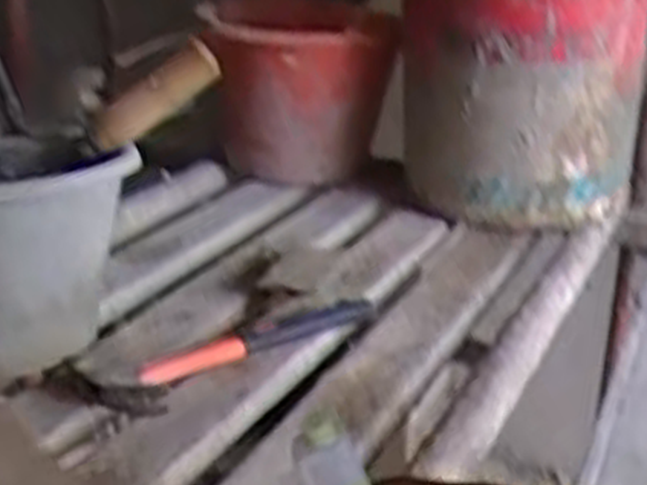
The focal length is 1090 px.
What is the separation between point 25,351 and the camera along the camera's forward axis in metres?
0.848

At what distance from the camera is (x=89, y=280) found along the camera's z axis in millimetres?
861

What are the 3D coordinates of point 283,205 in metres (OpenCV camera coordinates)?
(-0.047, -0.043, 1.285)

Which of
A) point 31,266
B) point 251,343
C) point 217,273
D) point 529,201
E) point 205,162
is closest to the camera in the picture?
point 31,266

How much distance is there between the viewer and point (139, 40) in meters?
2.082

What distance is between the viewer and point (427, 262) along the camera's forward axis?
1.127 meters

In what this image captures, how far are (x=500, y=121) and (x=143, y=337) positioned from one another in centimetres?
46.7

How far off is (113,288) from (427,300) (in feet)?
0.949

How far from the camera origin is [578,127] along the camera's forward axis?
1.160 meters

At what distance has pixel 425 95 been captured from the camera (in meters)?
1.194

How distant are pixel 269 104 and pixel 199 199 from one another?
0.169 m

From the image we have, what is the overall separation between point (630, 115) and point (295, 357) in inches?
21.32

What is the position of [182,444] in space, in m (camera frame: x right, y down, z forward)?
(-0.096, 0.138, 0.747)

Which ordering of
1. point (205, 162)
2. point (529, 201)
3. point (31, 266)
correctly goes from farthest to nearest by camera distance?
1. point (205, 162)
2. point (529, 201)
3. point (31, 266)

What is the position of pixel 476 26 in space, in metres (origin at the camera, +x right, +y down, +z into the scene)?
(0.157, -0.221, 1.122)

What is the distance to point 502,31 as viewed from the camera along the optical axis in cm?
112.1

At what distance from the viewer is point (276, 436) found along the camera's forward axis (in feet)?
2.527

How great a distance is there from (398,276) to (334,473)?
87.4 centimetres

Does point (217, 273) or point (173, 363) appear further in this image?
point (217, 273)

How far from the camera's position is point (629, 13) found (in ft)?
3.769

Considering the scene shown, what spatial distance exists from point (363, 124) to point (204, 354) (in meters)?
0.554

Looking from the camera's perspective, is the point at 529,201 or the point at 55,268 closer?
the point at 55,268

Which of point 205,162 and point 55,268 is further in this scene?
point 205,162
